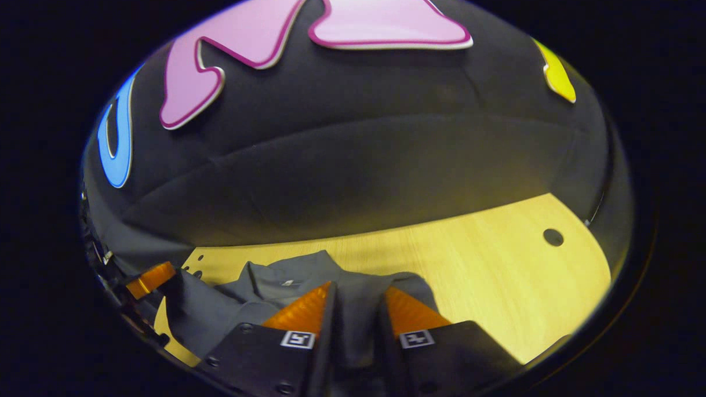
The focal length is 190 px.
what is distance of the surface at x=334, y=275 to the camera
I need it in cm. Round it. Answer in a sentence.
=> The distance from the camera to the surface at x=334, y=275 is 27cm.
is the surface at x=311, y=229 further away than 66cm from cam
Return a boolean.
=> False
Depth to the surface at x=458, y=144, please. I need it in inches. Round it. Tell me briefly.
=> The surface at x=458, y=144 sits 8in from the camera.
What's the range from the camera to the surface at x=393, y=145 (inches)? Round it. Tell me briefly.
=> The surface at x=393, y=145 sits 8in from the camera.
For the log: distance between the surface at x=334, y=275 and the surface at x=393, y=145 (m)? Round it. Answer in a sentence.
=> Measured point to point, the surface at x=334, y=275 and the surface at x=393, y=145 are 0.24m apart.
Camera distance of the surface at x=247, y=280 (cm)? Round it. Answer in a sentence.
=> The estimated depth of the surface at x=247, y=280 from the camera is 28cm.
